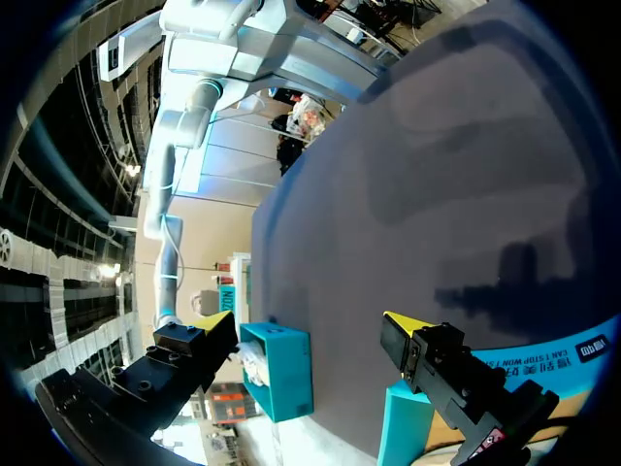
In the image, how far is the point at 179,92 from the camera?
54.2cm

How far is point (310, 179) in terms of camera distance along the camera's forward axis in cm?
67.5

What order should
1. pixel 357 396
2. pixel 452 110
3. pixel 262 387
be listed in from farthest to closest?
pixel 262 387 > pixel 357 396 > pixel 452 110

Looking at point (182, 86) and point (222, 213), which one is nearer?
point (182, 86)

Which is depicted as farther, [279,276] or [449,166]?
[279,276]

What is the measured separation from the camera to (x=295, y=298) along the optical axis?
682 millimetres

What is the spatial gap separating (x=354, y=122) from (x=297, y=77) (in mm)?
430

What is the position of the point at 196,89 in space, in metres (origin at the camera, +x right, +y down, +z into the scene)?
(-0.404, -0.531, 0.510)

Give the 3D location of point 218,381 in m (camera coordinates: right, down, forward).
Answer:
(-1.228, 1.949, 2.091)

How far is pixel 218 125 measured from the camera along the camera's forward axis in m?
2.396

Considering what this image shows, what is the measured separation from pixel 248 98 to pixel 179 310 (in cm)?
317.3

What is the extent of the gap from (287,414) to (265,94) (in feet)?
11.635

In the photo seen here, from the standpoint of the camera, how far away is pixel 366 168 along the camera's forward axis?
447 millimetres

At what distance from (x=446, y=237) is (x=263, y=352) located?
696mm

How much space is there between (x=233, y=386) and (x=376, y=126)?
4.799 metres

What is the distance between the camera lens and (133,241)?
274.0cm

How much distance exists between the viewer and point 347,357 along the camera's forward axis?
1.390ft

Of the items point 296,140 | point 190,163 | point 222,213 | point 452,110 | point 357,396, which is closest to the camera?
point 452,110

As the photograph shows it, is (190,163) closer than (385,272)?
No

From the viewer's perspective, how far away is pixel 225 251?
228.5 cm

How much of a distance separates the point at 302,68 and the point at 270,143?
2434mm

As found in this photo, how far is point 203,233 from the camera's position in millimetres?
2151

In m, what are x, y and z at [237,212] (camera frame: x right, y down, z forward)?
(-0.870, -0.309, 2.371)
